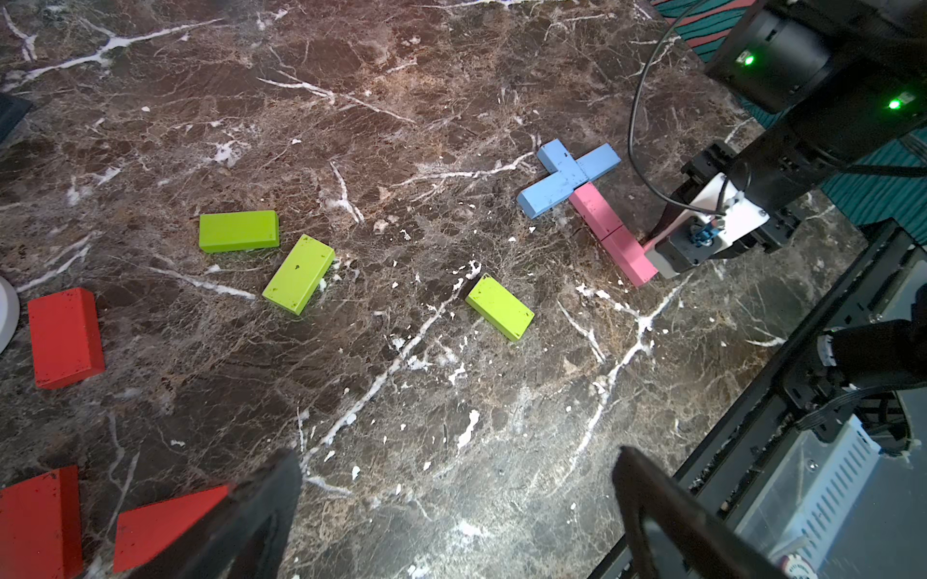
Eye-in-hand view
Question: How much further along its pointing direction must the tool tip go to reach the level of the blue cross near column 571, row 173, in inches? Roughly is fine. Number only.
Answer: 13

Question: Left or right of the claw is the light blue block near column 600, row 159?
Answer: right

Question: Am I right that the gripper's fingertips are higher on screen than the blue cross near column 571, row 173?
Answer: no

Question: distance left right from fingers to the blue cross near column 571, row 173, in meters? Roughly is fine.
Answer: right: 0.14

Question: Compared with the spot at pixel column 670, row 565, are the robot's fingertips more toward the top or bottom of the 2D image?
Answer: top

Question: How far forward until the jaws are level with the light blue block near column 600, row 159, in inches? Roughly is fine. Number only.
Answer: 14

